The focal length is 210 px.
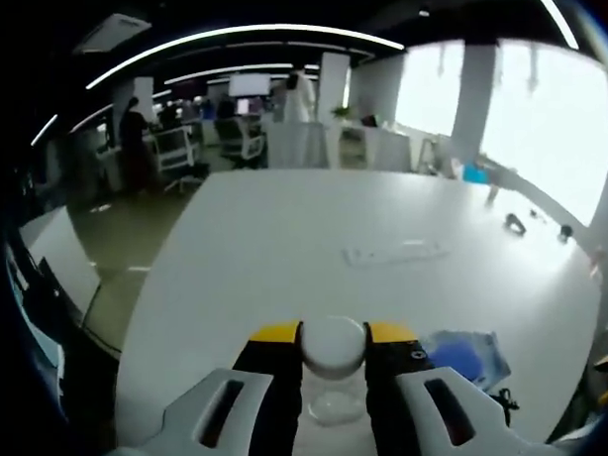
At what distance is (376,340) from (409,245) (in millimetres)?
466

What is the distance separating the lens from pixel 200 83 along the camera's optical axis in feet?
7.494

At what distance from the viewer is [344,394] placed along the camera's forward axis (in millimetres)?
209

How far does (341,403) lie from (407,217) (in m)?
0.549

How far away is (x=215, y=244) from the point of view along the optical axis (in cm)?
46.3

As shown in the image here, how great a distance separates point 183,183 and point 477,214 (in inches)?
122.07

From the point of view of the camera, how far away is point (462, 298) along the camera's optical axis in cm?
32.7

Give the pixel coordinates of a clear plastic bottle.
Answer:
(333, 371)

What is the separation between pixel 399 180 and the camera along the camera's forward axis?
0.872m

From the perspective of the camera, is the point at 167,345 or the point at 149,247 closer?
the point at 167,345

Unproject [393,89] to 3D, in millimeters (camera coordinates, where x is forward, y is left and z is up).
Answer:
(3442, -1805, 2952)

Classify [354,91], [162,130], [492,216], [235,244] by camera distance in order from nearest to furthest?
[235,244]
[492,216]
[162,130]
[354,91]

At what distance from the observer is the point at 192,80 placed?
7.182 ft

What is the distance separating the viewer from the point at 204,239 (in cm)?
47.6

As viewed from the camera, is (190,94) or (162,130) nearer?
(162,130)

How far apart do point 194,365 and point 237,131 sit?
246.8 centimetres

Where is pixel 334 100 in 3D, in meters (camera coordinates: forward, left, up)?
(4.472, -0.671, 3.148)

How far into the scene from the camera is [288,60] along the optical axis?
157.47 inches
